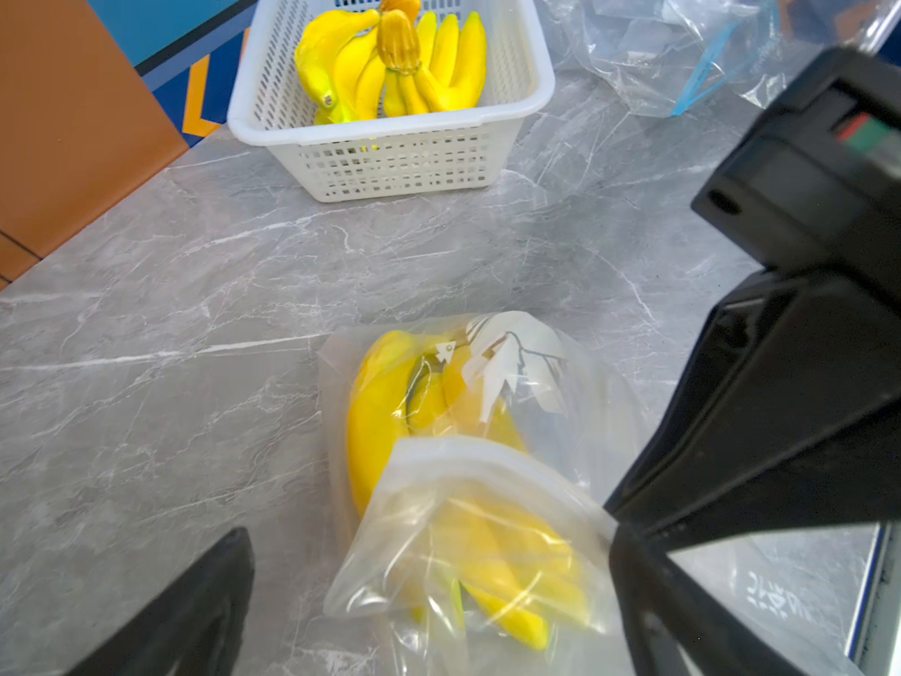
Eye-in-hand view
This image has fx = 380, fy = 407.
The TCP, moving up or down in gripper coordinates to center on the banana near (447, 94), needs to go 11 cm up.
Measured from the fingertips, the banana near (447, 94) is 39 cm away.
